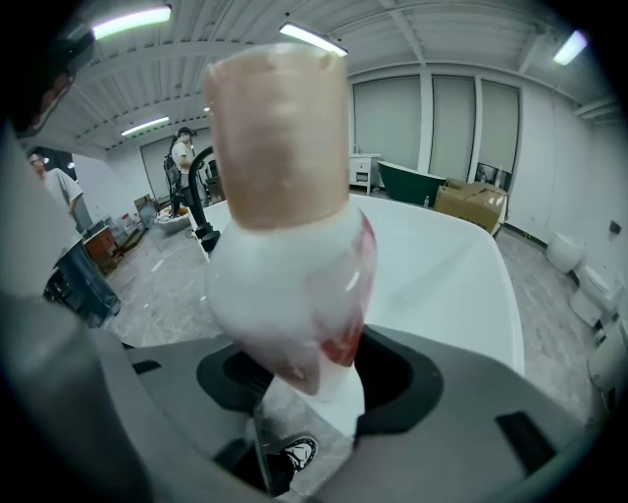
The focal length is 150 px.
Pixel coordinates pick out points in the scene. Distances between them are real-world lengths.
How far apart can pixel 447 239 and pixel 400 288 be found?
1.116 ft

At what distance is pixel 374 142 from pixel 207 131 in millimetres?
5722

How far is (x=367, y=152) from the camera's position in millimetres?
3191

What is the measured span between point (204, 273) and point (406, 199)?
10.629 ft

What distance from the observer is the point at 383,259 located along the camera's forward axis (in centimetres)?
75.4

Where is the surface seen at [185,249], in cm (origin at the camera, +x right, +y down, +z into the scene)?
(-180.2, -3.2, 166.4)

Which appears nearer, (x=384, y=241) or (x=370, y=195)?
(x=384, y=241)

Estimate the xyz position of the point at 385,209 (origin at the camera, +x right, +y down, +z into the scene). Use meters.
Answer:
(0.341, -0.206, 0.683)

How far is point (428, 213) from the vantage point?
0.555 meters

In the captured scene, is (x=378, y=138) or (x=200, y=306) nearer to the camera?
(x=200, y=306)

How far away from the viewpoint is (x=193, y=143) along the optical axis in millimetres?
3685

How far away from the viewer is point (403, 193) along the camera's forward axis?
2392 millimetres

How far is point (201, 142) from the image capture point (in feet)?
12.683

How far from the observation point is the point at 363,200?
29.31 inches

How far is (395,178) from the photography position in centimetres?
232.8

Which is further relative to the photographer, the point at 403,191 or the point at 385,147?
the point at 385,147

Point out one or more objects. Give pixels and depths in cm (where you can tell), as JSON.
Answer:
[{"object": "bottle", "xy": [285, 246]}, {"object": "tub", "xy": [442, 285], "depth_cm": 53.5}]

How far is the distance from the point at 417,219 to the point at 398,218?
8.7 cm
